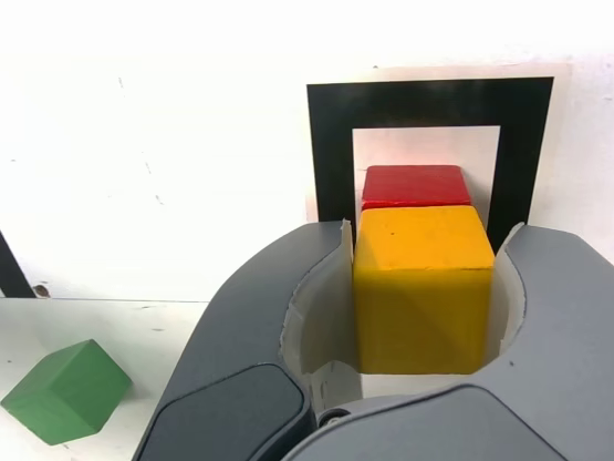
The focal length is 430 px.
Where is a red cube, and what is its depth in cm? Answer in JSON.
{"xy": [415, 185], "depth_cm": 16.1}
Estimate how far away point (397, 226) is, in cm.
13.4
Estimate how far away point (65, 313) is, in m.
0.252
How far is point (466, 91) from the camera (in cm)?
17.2
